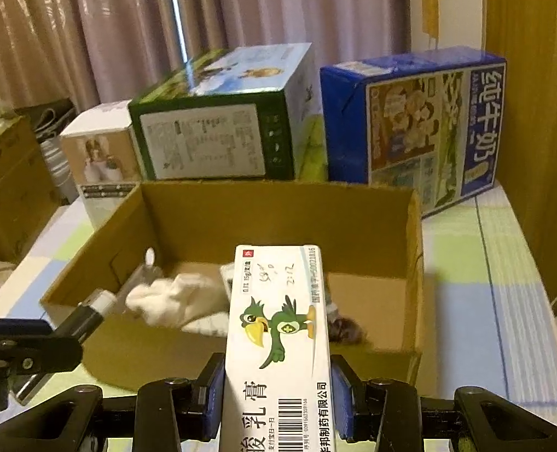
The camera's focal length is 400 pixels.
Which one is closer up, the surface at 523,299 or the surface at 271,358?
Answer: surface at 271,358
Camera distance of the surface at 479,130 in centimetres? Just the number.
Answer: 55.0
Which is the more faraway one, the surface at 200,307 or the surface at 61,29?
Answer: surface at 61,29
